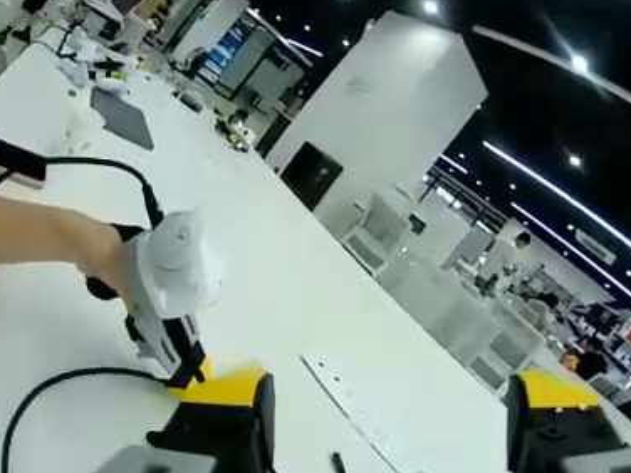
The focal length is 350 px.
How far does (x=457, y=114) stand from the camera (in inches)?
130.63

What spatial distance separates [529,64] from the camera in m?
2.702

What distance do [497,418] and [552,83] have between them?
3339 millimetres

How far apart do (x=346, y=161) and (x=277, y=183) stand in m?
1.712

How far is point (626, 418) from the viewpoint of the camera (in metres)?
1.947

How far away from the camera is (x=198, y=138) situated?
1.231 metres

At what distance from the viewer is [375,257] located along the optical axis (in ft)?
9.072

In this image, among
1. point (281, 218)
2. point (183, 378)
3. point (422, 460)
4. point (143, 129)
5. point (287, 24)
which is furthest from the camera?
point (287, 24)

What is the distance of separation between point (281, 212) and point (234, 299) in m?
0.638

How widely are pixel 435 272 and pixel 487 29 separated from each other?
8.712 ft

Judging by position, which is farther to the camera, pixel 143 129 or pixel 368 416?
pixel 143 129

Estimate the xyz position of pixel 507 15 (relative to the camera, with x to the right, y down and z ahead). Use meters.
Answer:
(1.599, -1.932, 2.290)

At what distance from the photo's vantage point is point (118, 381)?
11.42 inches

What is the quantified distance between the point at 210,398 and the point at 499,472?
2.230 feet

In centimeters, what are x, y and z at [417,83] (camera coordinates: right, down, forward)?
(86.6, -136.3, 282.0)

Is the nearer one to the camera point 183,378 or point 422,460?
point 183,378

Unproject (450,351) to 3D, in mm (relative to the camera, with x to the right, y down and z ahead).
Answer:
(418, 381, 1036)

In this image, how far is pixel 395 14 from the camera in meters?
3.122

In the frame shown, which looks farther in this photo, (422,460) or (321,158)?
(321,158)

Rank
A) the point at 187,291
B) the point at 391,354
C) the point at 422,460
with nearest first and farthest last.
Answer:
the point at 187,291 < the point at 422,460 < the point at 391,354

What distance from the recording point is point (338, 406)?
479mm

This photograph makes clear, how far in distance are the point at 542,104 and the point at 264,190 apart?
3.466m

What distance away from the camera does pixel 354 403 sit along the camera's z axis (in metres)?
0.507
